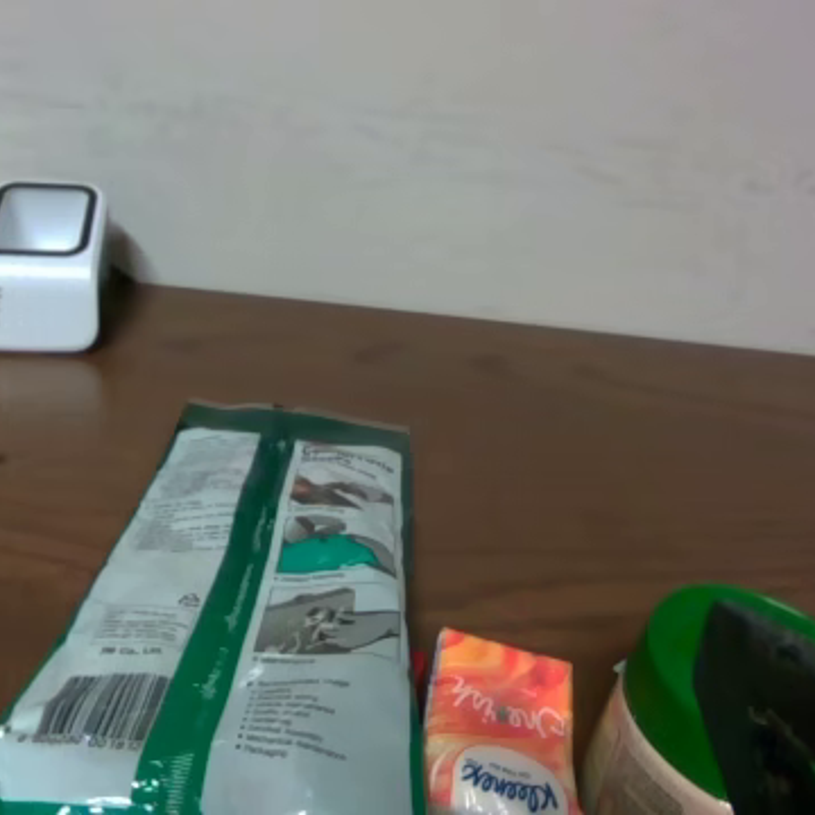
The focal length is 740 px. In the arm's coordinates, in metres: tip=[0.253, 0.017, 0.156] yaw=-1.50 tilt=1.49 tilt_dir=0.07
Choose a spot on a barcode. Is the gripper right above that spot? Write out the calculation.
Barcode: at (98, 707)
Going straight down, the gripper lands: below the image
Gap right in the image ~ -0.063 m
Gap up in the image ~ 0.091 m
Image right, in the arm's axes = (cos(yaw), sin(yaw)) = (cos(-1.50), sin(-1.50)) = (0.071, -0.997)
Image up, in the arm's axes = (-sin(yaw), cos(yaw)) = (0.997, 0.071)
Move = gap right * image right + gap up * image up = -0.063 * (0.071, -0.997) + 0.091 * (0.997, 0.071) = (0.086, 0.069) m
Target = tip + move = (0.253, 0.017) + (0.086, 0.069) = (0.339, 0.086) m
Length of the move = sqrt(0.086**2 + 0.069**2) = 0.110 m
Lined up (within 0.02 m)? 0.110 >= 0.02, so no
